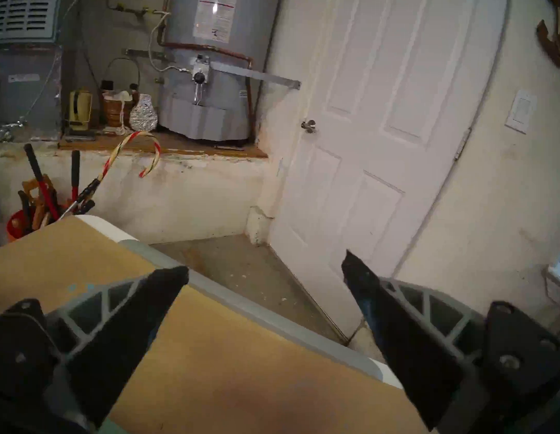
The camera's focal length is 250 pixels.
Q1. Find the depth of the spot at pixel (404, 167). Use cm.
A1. 94.1 cm.

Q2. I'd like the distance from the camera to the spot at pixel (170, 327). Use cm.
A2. The depth is 27.9 cm.

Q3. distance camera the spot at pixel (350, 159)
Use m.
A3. Roughly 1.147 m.

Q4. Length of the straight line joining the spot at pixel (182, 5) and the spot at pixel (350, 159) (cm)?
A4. It's about 115.9 cm.

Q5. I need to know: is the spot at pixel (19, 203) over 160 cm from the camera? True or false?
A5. False.

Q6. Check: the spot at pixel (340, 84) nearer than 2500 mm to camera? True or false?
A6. True.

